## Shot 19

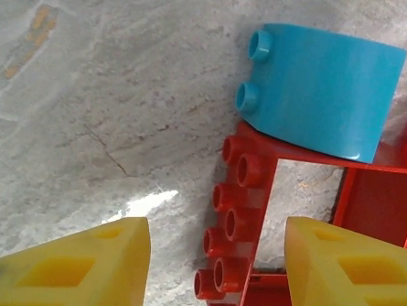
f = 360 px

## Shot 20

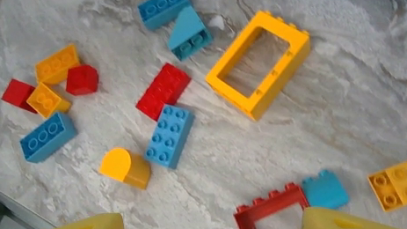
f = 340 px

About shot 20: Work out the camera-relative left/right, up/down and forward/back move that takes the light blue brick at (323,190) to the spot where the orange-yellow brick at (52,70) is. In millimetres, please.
left by 305mm, up by 115mm, forward by 163mm
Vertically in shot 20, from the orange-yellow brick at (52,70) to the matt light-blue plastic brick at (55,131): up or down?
down
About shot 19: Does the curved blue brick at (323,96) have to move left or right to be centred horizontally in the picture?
left
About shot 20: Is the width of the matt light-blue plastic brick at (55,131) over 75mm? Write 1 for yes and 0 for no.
0
